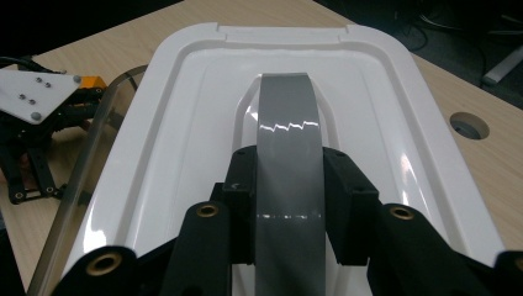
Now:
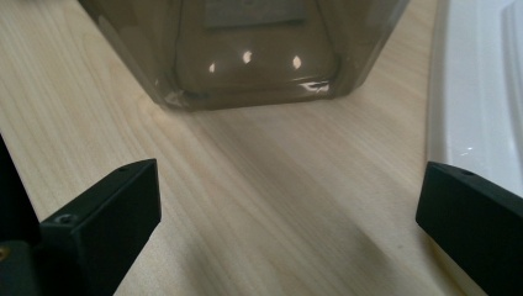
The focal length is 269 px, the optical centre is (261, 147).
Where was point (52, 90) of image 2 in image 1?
out of view
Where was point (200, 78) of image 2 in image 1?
out of view
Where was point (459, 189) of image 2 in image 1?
on the gripper
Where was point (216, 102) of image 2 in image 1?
out of view
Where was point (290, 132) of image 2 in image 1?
out of view
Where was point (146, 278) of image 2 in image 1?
out of view
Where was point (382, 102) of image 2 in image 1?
out of view
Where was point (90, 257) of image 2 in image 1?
on the gripper
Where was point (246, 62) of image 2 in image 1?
out of view
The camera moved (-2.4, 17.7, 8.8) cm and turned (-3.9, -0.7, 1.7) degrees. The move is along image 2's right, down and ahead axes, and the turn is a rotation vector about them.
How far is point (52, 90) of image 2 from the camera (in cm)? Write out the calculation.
Same point in image 1: out of view, so can't triangulate
Depth ≈ 15.8 cm
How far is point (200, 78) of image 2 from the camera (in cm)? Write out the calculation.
Same point in image 1: out of view, so can't triangulate
Depth ≈ 15.2 cm
